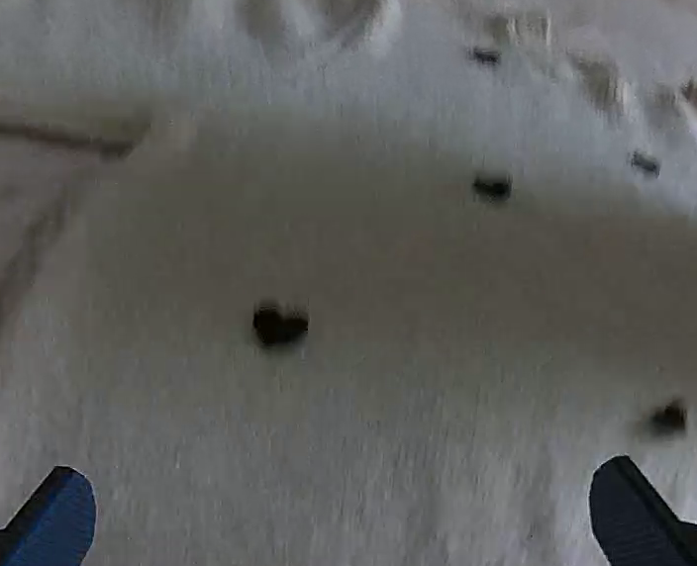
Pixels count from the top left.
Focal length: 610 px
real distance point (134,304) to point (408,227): 4.7 inches.
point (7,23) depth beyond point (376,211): 2.2 inches.
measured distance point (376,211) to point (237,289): 3.0 inches.
